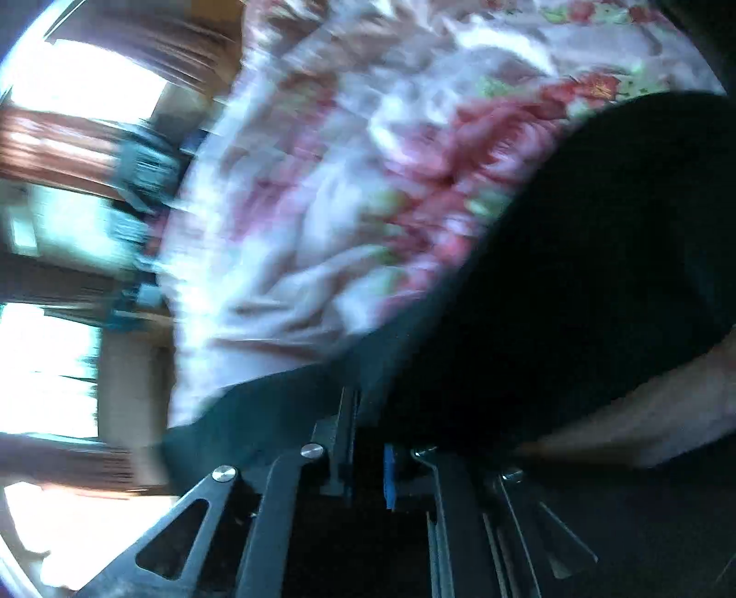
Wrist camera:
> Work out how far the spot at [138, 348] is from the camera's viewpoint. Give it in centimeters. No need to be exact. Answer in a sentence.
The depth is 246 centimeters.
> Can you tell how far the spot at [260, 90] is from the camera? Give it in centimeters. No need to be exact. Tell me briefly.
Around 30 centimeters.
> Does the camera see the spot at [270, 316] from a shorter distance than the spot at [300, 86]?
yes
> At what distance from the camera does the spot at [256, 120] appear? Give it in centimeters. No need to be exact. Tell me briefly.
Maybe 31 centimeters.
